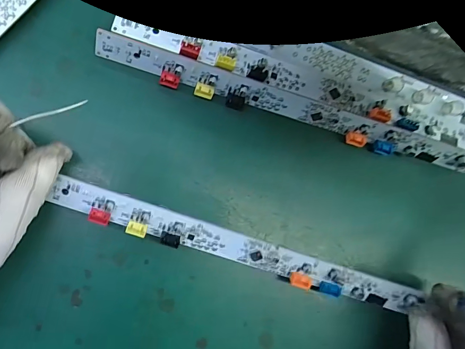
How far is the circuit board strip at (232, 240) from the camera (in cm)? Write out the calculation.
Endpoints: (52, 187), (414, 305)
Actual size ~ 25.4 cm
Size in the image = sqrt((414 - 52)**2 + (305 - 187)**2) = 381 px
Focal length ~ 370 px
Distance = focal length * actual size / size in the image = 370 * 25.4 / 381 = 24.7 cm
